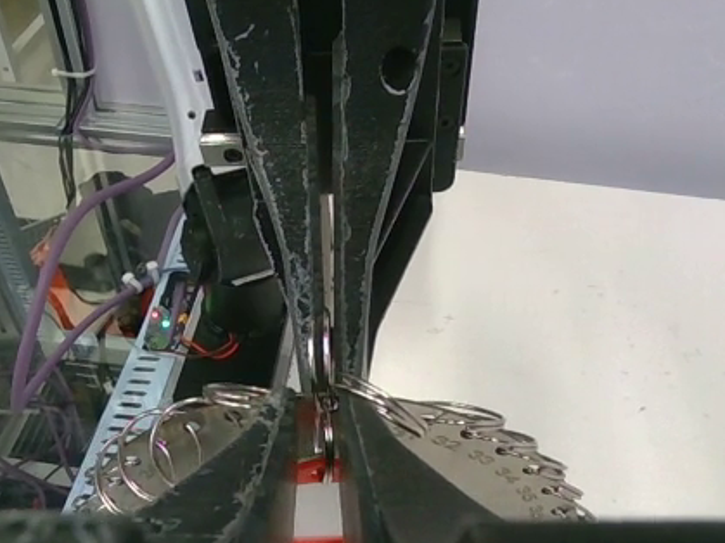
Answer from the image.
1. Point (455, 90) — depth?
~18.3 cm
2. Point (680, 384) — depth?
~54.0 cm
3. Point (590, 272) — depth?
~63.0 cm
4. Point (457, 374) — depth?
~52.9 cm
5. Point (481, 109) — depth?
~75.5 cm
